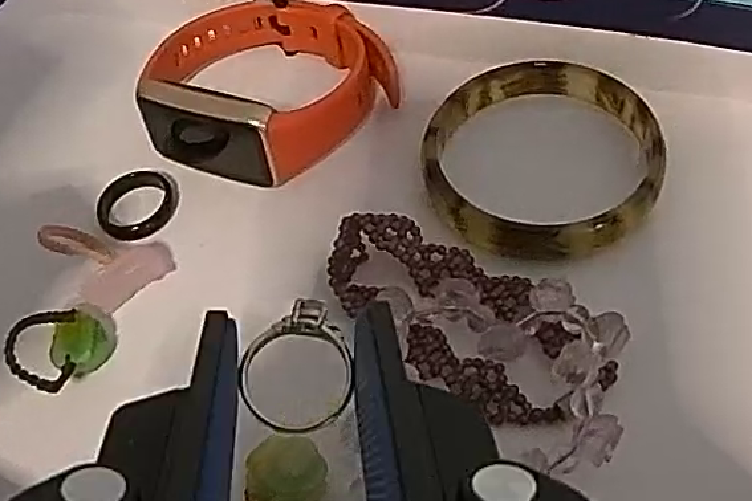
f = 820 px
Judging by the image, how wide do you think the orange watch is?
6.7 cm
